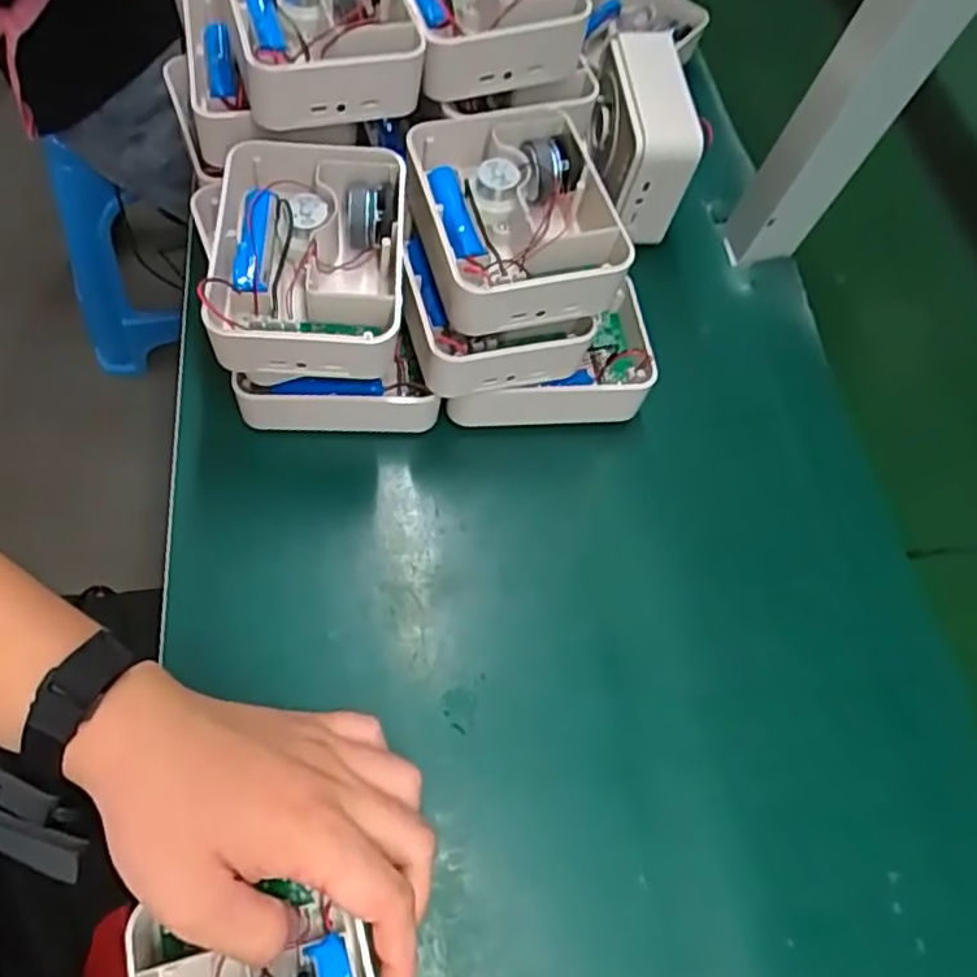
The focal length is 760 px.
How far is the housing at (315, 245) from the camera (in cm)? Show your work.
Edge pixels: (293, 143), (293, 377)
Actual size: about 12.8 cm
Size in pixels = 377 - 143 = 234 px
Distance = focal length * actual size / size in pixels = 760 * 12.8 / 234 = 41.6 cm
